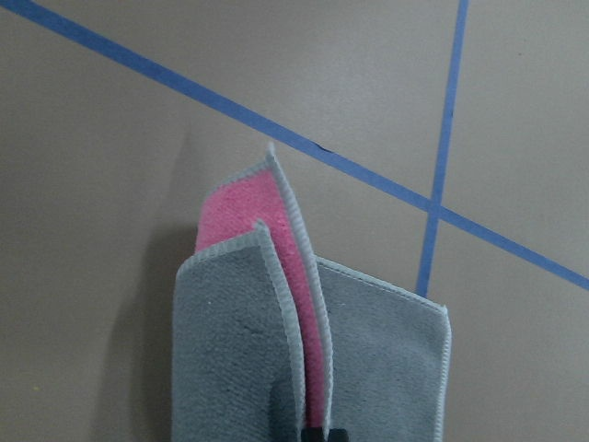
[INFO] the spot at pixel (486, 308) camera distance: 31.2 cm.
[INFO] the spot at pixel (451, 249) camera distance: 30.8 cm.
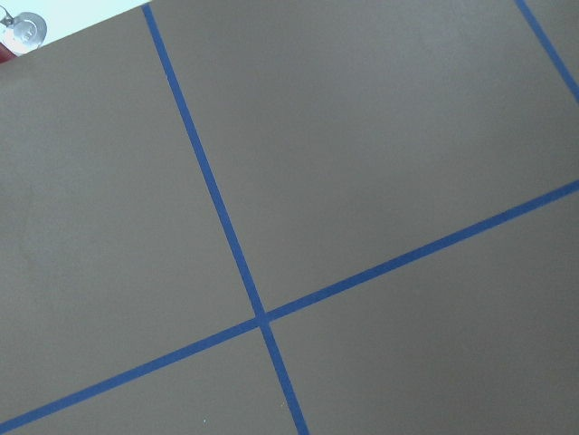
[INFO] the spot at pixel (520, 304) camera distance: 41.3 cm.
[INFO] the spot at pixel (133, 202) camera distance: 46.1 cm.
